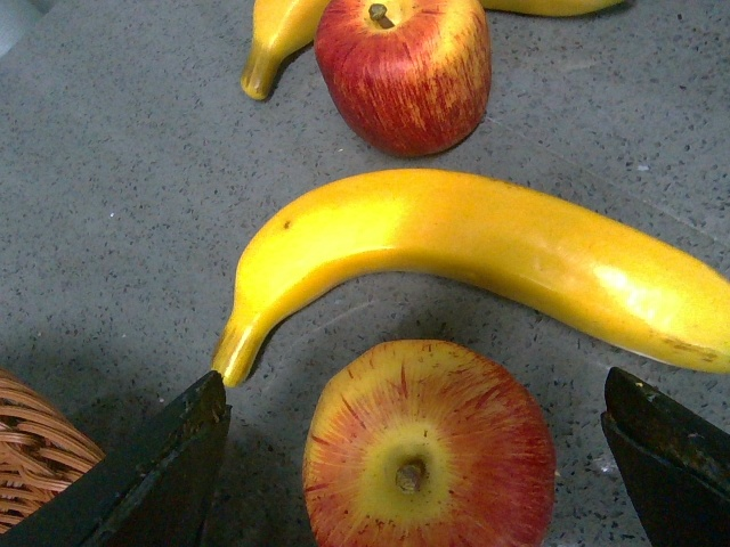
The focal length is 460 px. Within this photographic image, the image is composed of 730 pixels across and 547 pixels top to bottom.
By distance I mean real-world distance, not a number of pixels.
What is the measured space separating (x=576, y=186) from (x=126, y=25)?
1.039 feet

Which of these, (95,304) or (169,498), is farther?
(95,304)

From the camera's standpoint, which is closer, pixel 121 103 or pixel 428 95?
pixel 428 95

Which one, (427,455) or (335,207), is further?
(335,207)

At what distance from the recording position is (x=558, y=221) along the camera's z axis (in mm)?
151

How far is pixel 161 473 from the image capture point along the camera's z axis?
69 mm

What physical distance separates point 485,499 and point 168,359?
0.164 m

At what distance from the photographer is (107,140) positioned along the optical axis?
10.86 inches

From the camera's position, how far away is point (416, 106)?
17.0 cm

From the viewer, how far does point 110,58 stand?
12.04 inches

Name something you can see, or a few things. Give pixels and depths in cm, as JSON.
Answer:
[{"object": "red apple", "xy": [427, 456], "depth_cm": 10.4}]

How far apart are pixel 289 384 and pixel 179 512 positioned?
0.384ft

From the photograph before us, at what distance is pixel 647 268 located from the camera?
0.462 ft

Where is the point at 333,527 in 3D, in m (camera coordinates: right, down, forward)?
(-0.007, 0.057, 0.105)

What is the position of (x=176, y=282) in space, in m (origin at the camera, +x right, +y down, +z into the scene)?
(-0.094, 0.001, 0.226)

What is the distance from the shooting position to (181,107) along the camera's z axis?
0.270 m

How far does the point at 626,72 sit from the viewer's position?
0.662 ft

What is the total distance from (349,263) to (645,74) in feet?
0.513
